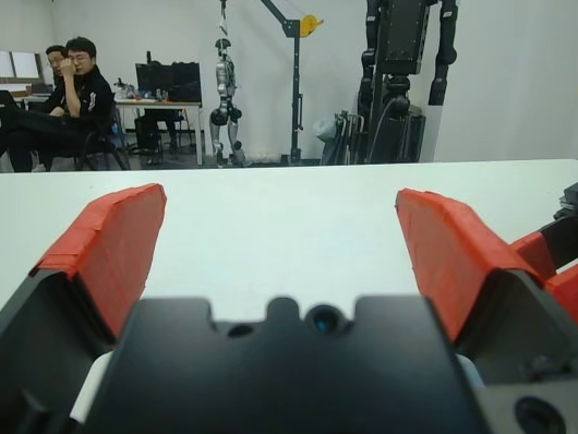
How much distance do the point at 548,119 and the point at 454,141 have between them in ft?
2.50

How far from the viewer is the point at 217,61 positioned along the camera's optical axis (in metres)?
3.21

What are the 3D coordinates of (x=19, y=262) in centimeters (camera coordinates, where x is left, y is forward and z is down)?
(26.2, 31.0, 4.4)

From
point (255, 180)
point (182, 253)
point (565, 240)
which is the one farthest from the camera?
point (255, 180)

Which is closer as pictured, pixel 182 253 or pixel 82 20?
pixel 182 253

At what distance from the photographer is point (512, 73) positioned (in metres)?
2.52

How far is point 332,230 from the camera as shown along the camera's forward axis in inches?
15.91

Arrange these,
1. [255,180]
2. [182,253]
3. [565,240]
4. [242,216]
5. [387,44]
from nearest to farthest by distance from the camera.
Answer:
[565,240], [182,253], [242,216], [255,180], [387,44]

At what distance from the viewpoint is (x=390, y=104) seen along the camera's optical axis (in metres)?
2.03

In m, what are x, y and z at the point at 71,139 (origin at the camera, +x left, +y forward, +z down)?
(1.510, 2.253, -0.541)

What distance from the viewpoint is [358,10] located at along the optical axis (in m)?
3.12

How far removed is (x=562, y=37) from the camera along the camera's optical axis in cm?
245.5

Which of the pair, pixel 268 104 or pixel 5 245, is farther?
pixel 268 104

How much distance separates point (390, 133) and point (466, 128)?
81.4 centimetres

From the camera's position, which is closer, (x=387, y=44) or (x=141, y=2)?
(x=387, y=44)

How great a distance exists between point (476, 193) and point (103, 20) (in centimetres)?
450.0

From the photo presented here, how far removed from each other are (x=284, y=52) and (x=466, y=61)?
1614mm

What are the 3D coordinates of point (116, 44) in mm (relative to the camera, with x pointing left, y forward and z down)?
(1988, 3765, -1986)

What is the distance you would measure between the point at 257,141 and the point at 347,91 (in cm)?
104.1

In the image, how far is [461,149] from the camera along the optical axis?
8.825 feet

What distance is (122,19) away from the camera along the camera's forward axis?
3.69 meters

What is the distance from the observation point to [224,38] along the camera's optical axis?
308.4 centimetres

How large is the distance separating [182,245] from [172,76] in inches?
145.48
